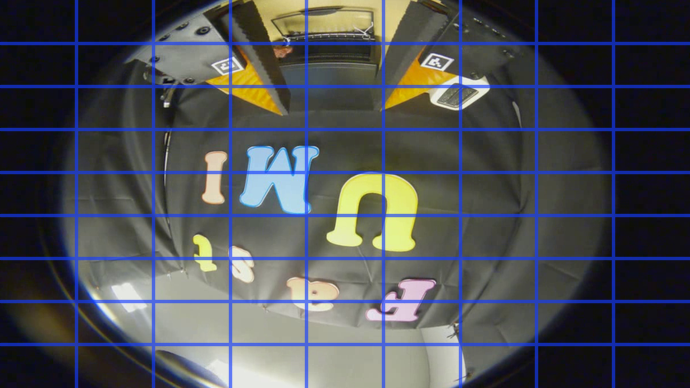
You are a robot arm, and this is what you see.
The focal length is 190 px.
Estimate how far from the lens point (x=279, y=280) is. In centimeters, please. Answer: 74.6 centimetres.
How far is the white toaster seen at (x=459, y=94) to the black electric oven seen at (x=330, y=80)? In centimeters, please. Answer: 38.7 centimetres.
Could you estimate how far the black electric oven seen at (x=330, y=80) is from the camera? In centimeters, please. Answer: 40.7 centimetres.
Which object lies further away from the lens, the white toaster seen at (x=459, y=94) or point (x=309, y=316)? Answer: Point (x=309, y=316).
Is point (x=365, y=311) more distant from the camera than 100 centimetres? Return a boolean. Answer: False
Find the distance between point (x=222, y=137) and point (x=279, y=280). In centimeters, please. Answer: 86.5 centimetres.
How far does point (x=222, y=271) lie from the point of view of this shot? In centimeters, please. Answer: 79.3 centimetres.
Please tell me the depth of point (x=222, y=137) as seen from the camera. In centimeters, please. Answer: 75.5 centimetres.
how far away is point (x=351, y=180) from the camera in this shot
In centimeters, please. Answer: 68.5 centimetres.
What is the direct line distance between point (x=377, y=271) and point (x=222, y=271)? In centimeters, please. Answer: 85.9 centimetres.
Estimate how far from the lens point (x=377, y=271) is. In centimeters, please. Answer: 69.3 centimetres.
